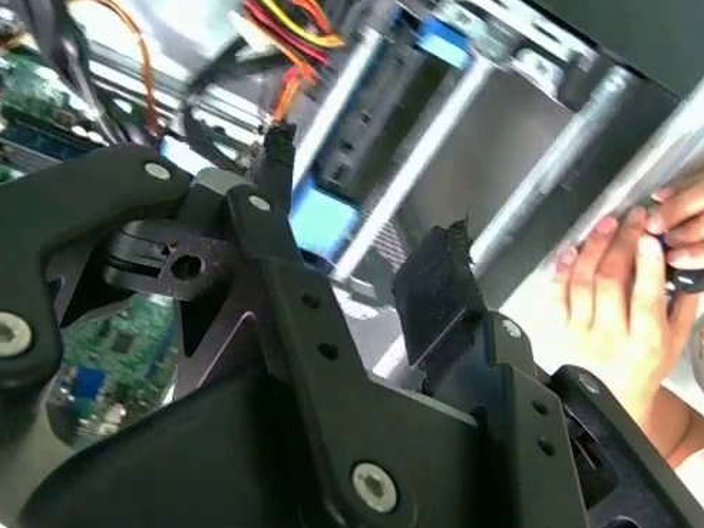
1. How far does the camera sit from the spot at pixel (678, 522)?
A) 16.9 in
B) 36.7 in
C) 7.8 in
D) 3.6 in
D
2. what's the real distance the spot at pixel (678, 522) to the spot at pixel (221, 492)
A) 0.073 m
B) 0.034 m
A
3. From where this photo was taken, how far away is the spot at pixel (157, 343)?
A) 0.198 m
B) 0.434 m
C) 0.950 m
B
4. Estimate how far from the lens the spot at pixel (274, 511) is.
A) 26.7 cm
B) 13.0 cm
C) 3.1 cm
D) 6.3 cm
D
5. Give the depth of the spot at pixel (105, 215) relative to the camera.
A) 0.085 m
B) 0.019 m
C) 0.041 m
A
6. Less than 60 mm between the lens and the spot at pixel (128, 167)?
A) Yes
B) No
B
